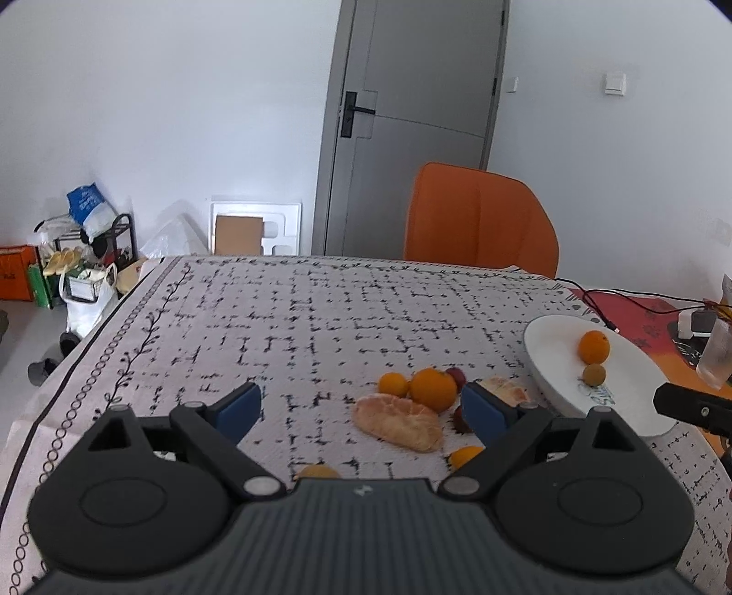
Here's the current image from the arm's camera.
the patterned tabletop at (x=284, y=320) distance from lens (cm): 35.6
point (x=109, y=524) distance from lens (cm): 3.8
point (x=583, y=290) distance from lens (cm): 57.4
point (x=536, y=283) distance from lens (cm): 54.9
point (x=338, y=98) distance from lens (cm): 140.1
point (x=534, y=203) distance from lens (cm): 83.5
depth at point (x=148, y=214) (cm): 150.7
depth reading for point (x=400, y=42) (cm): 129.2
